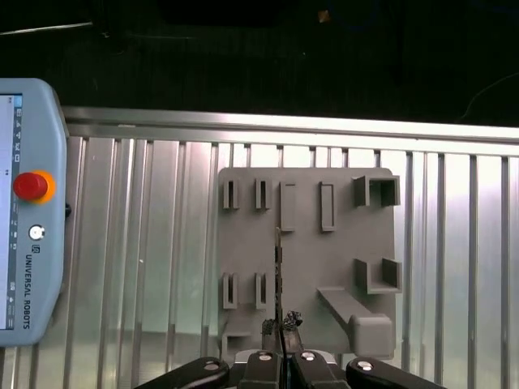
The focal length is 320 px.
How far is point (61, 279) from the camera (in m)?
0.350
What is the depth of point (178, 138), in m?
0.389
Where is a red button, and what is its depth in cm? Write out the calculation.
Pixel: (29, 185)
Opposite edges: (30, 173), (30, 200)
Size in the image = 200 - 173 = 27 px
True size ≈ 2.9 cm
Distance from the camera = focal length * true size / size in the image = 320 * 2.9 / 27 = 34.4 cm
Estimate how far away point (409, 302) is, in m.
0.381
